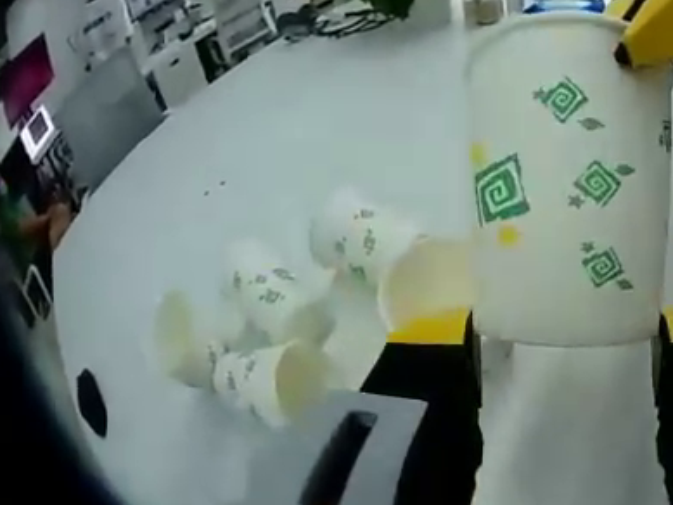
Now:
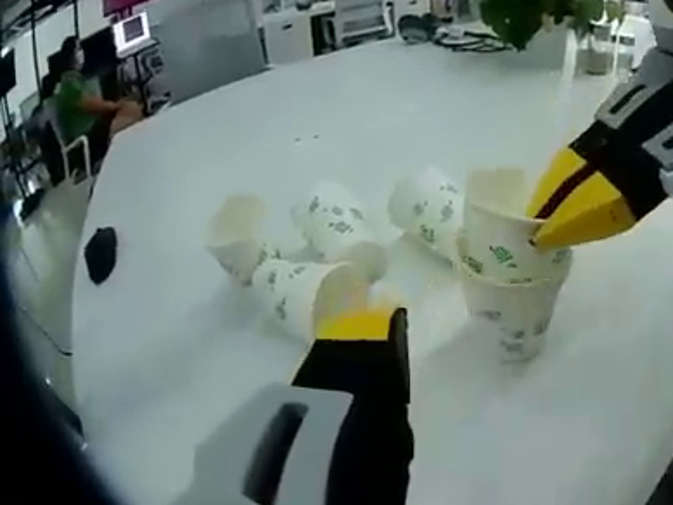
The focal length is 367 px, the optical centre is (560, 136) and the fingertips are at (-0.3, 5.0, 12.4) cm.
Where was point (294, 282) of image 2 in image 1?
[252, 384]
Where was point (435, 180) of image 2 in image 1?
[348, 206]
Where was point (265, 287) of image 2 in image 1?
[230, 395]
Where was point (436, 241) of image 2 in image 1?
[369, 277]
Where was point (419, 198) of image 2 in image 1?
[337, 233]
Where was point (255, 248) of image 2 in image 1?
[202, 356]
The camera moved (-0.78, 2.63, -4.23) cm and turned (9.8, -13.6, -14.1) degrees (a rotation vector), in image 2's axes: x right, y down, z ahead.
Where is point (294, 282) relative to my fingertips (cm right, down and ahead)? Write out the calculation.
Same point in image 1: (252, 384)
Lens distortion: too large to triangulate
Depth ≈ 18.5 cm
Right of the camera ≈ -18.1 cm
Down from the camera ≈ 9.9 cm
Offset = (right, down, depth) − fingertips = (-18.1, 9.9, 18.5) − (-0.3, 5.0, 12.4) = (-17.8, 4.9, 6.1) cm
Between the fingers? no
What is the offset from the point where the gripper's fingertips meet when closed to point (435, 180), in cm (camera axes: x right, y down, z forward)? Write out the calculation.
Same point in image 1: (348, 206)
Lens distortion: large, but it has little effect on this depth
With the camera's turn undone = (348, 206) rotated by (-9.8, 13.6, 14.1) degrees = (429, 221)
Parallax in y = 221 − 180 = 41 px
Pixels from centre = 221 − 136 = 85 px
Depth = (focal length × move down − pixels from centre × move ahead) / parallax = (367 × 2.63 − 85 × (-4.23)) / 41 = (965.21 − (-359.55)) / 41 = 1324.76 / 41 = 32.3 cm
Right of the camera ≈ -11.6 cm
Down from the camera ≈ 4.0 cm
Offset = (right, down, depth) − fingertips = (-11.6, 4.0, 32.3) − (-0.3, 5.0, 12.4) = (-11.3, -1.0, 19.9) cm
Between the fingers? no
